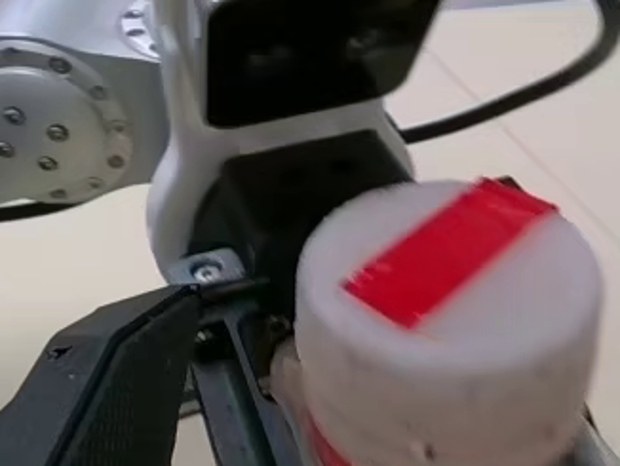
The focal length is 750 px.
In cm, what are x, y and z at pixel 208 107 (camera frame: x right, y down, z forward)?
(-1.7, -2.1, 12.6)

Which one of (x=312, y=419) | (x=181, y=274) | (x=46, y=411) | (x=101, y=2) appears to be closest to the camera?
(x=46, y=411)

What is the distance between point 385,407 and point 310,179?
0.069 metres

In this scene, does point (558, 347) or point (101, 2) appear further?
point (101, 2)

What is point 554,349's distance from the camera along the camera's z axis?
3.15 inches

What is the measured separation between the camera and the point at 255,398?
12.0cm

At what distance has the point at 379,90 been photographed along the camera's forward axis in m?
0.141

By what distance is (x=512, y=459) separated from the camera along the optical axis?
0.282 feet

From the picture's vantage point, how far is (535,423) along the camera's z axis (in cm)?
8.4

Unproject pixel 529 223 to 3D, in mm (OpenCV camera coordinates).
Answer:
(28, -1, 93)

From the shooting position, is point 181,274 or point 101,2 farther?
point 101,2

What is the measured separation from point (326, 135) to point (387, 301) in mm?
72

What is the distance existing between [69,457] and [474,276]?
4.8 cm

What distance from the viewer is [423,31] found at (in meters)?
0.125

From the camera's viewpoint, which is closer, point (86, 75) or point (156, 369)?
point (156, 369)

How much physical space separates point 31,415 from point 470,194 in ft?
0.194

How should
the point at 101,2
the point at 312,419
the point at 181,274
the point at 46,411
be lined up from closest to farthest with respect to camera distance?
the point at 46,411 → the point at 312,419 → the point at 181,274 → the point at 101,2

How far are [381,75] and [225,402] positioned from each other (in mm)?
63

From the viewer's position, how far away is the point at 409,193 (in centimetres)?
10.1

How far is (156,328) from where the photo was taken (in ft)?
0.290

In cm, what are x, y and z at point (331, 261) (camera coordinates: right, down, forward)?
(0.3, 0.4, 9.1)

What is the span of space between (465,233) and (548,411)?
2.4 cm

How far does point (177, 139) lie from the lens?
0.487ft
